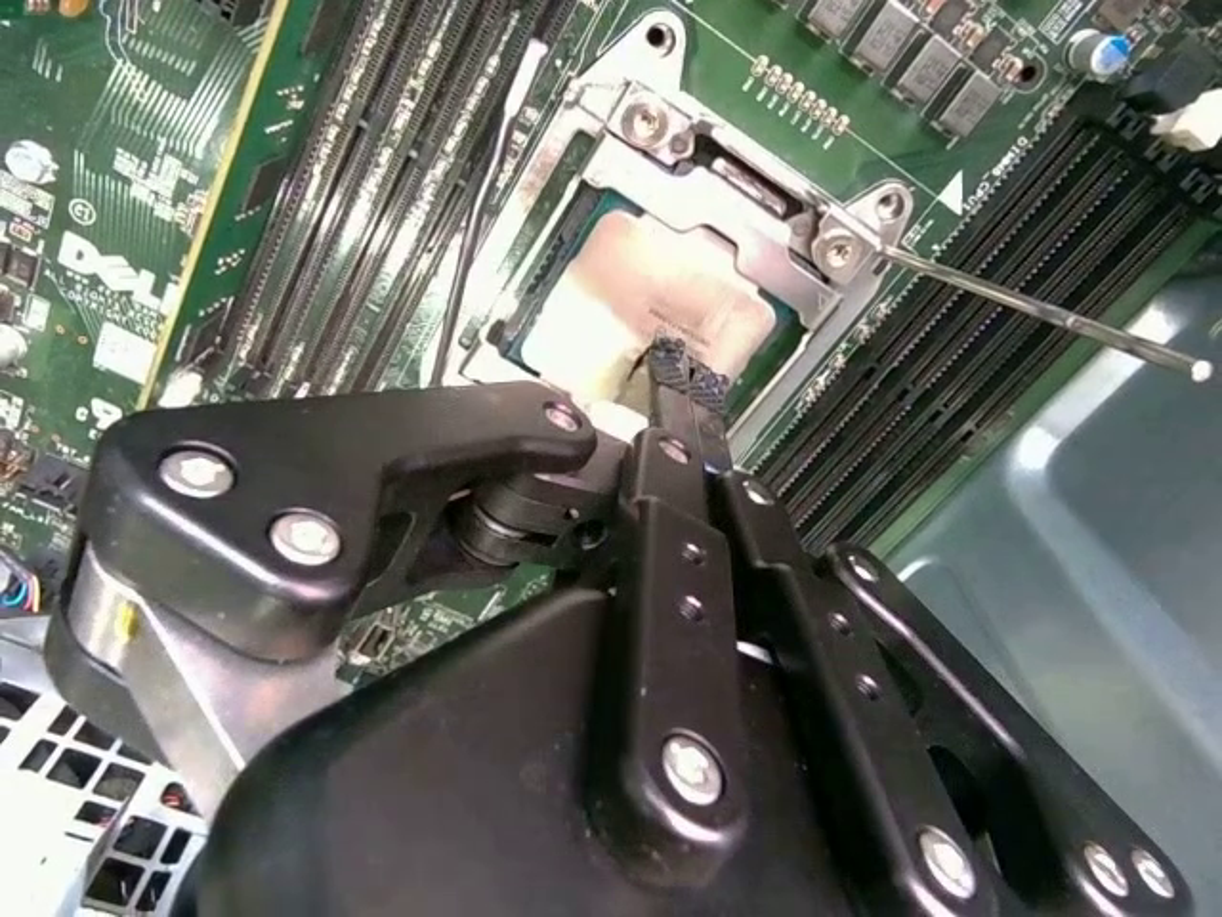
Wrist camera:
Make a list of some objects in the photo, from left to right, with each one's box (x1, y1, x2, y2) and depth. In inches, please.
green motherboard: [0, 0, 1216, 671]; 6.0 in
white perforated metal panel: [0, 621, 206, 917]; 8.6 in
white plastic connector: [158, 369, 204, 409]; 6.0 in
black memory slot: [223, 0, 416, 363]; 6.2 in
black memory slot: [296, 0, 508, 386]; 5.3 in
metal lever rod: [430, 38, 548, 388]; 5.4 in
black memory slot: [762, 128, 1094, 495]; 6.3 in
black memory slot: [787, 155, 1121, 522]; 6.5 in
metal lever rod: [880, 245, 1214, 382]; 3.7 in
blue capacitor: [1065, 29, 1132, 82]; 5.2 in

